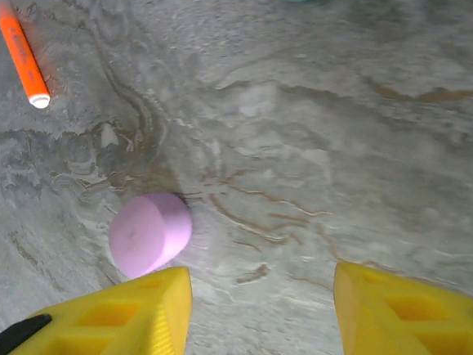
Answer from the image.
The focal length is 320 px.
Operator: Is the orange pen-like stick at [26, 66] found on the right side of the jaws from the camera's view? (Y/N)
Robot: N
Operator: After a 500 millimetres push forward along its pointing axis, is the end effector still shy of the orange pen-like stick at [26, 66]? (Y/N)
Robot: N
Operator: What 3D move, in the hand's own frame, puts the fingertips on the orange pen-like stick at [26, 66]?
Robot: 205 millimetres left, 27 millimetres up and 218 millimetres forward
